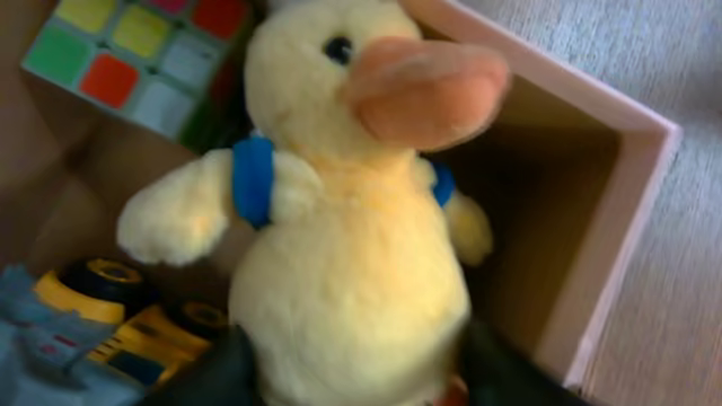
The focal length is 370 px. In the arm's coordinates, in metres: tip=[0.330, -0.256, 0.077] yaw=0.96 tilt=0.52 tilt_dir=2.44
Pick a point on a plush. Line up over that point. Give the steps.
Plush: pixel (350, 308)
Going straight down, the gripper lands at: (359, 333)
Offset right in the image ≈ -0.002 m
Offset up in the image ≈ 0.010 m
Image right, in the arm's axes = (cos(yaw), sin(yaw)) = (cos(0.96), sin(0.96)) = (0.574, 0.819)
Image up, in the arm's axes = (-sin(yaw), cos(yaw)) = (-0.819, 0.574)
Move = offset right × image right + offset up × image up = -0.002 × (0.574, 0.819) + 0.010 × (-0.819, 0.574) = (-0.009, 0.004) m
Goal = tip + move = (0.330, -0.256) + (-0.009, 0.004) = (0.321, -0.252) m
Distance to move = √((-0.009)² + 0.004²) = 0.010 m
Already lined up (within 0.02 m)? 0.010 < 0.02, so yes
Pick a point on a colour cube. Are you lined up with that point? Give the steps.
Colour cube: pixel (143, 55)
Going straight down, the gripper lands at: (359, 333)
Offset right in the image ≈ -0.073 m
Offset up in the image ≈ 0.084 m
Image right, in the arm's axes = (cos(yaw), sin(yaw)) = (cos(0.96), sin(0.96)) = (0.574, 0.819)
Image up, in the arm's axes = (-sin(yaw), cos(yaw)) = (-0.819, 0.574)
Move = offset right × image right + offset up × image up = -0.073 × (0.574, 0.819) + 0.084 × (-0.819, 0.574) = (-0.111, -0.012) m
Goal = tip + move = (0.330, -0.256) + (-0.111, -0.012) = (0.219, -0.268) m
Distance to move = √((-0.111)² + (-0.012)²) = 0.112 m
Lined up (within 0.02 m)? 0.112 ≥ 0.02, so no
